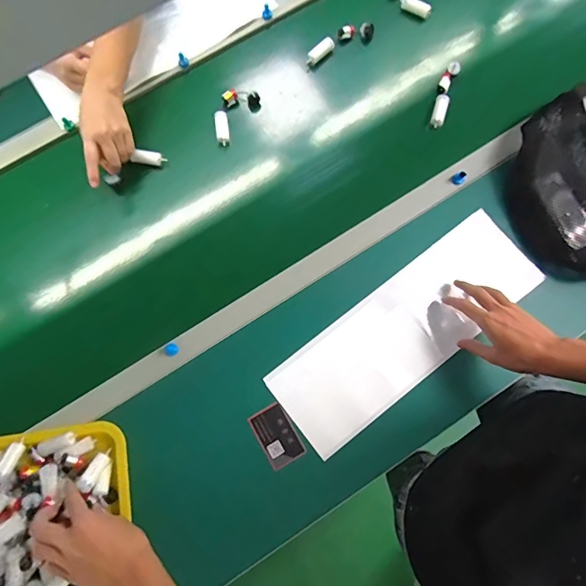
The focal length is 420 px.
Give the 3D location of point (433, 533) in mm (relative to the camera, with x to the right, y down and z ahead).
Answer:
(146, 251, 434)

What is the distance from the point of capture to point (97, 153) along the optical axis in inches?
24.79

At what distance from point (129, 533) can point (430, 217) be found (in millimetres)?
626

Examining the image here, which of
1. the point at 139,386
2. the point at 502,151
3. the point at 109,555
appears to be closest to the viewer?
the point at 109,555

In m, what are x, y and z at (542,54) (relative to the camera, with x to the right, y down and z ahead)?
(0.648, -0.619, 1.081)

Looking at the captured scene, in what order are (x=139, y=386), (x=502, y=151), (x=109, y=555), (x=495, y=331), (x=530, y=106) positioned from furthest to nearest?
(x=530, y=106) → (x=502, y=151) → (x=139, y=386) → (x=495, y=331) → (x=109, y=555)

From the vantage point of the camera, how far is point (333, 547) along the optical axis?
132.8 centimetres

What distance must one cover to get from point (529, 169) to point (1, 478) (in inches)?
34.37

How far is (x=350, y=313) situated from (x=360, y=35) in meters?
0.512

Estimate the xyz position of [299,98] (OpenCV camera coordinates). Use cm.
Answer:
(1.2, -34.7, 74.4)

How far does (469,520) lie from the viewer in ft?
1.276

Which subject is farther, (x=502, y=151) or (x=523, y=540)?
(x=502, y=151)

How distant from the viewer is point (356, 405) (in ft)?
2.069

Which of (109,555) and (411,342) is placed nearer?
(109,555)

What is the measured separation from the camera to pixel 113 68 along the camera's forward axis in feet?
2.077

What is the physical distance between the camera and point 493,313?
557 millimetres

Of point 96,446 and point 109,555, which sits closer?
point 109,555

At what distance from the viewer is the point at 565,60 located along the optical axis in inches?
41.56

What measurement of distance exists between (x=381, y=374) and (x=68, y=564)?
17.91 inches

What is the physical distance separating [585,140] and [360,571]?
51.96 inches

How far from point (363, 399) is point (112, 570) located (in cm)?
37.9

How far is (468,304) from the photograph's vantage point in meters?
0.592

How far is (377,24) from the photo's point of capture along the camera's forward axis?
799mm
